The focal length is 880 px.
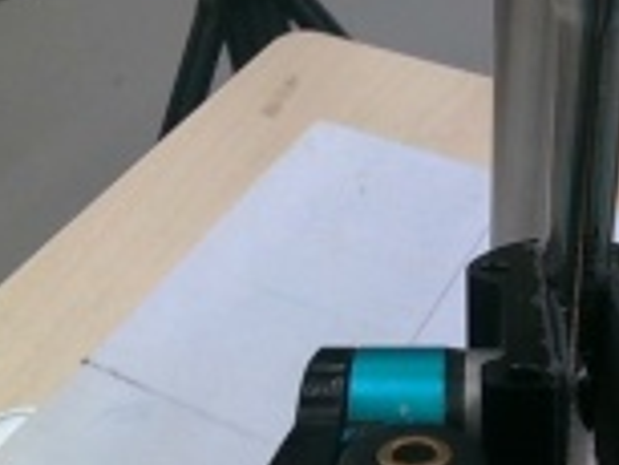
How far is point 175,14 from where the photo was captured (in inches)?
75.19

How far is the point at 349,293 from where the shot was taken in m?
0.429

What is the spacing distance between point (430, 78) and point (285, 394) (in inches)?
10.40

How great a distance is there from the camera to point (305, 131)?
0.551 m

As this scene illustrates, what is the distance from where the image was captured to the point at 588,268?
0.093 metres

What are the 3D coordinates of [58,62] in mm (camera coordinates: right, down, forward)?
(-467, -324, 1829)

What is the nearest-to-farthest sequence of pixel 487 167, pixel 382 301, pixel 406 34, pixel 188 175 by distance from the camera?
pixel 382 301, pixel 487 167, pixel 188 175, pixel 406 34

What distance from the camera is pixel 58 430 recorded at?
0.399 metres

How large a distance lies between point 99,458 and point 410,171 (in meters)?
0.216

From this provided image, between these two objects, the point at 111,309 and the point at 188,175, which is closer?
the point at 111,309

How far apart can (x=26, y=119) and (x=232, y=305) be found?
1.371 metres

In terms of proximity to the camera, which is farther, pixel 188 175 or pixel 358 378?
pixel 188 175

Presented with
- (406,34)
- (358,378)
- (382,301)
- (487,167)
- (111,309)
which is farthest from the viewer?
(406,34)

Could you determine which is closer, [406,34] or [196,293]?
[196,293]

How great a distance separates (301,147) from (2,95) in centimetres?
138.8

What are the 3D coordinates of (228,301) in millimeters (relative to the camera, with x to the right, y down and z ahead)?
(-36, 33, 437)

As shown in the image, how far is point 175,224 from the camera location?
50.8cm

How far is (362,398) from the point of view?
81 millimetres

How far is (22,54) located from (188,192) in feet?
4.790

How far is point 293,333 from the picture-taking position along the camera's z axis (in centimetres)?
41.6

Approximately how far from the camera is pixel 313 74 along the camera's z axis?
0.595 meters

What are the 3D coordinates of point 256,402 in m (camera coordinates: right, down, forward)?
(-0.021, 0.074, 0.392)

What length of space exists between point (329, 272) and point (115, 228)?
0.452ft
